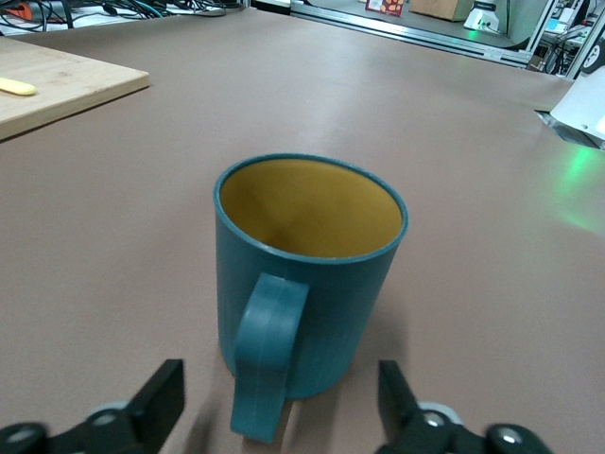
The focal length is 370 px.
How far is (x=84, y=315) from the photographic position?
197mm

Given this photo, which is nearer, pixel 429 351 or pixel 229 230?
pixel 229 230

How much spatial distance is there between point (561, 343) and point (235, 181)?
0.23 metres

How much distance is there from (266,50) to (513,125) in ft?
1.76

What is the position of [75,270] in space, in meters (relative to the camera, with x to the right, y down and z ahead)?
(-0.141, 0.024, 0.222)

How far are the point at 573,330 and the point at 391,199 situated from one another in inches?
7.37

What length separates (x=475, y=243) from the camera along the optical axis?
1.031 feet

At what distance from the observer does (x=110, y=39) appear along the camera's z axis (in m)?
0.69

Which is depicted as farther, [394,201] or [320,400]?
[320,400]

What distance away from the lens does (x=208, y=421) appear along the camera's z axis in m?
0.16

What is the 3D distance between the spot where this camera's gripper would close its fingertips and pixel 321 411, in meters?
0.03

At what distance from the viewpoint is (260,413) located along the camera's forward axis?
0.441ft

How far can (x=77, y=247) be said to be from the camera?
9.32 inches

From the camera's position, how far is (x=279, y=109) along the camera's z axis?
515 millimetres

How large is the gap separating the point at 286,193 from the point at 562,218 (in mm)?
339

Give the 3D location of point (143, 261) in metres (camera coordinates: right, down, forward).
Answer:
(-0.105, 0.020, 0.237)

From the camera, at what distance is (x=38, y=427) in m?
0.10

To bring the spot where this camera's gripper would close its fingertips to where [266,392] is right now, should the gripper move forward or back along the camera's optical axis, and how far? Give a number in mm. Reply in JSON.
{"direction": "back", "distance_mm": 39}

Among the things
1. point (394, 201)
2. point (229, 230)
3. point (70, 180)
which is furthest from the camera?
point (70, 180)

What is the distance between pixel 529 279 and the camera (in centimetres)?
28.5

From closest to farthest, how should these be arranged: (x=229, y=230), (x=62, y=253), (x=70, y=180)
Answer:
(x=229, y=230) < (x=62, y=253) < (x=70, y=180)

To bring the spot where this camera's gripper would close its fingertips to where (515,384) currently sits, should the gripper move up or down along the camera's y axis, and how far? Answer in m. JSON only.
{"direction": "down", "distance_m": 0.024}

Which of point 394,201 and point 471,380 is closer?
point 394,201

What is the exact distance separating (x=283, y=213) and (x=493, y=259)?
0.20 m

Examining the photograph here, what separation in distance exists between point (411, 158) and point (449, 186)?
0.225 feet

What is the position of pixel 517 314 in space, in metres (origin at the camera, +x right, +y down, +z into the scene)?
(0.146, 0.058, 0.251)

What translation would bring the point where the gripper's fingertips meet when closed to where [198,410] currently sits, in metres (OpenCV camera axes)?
(-0.039, 0.020, 0.002)
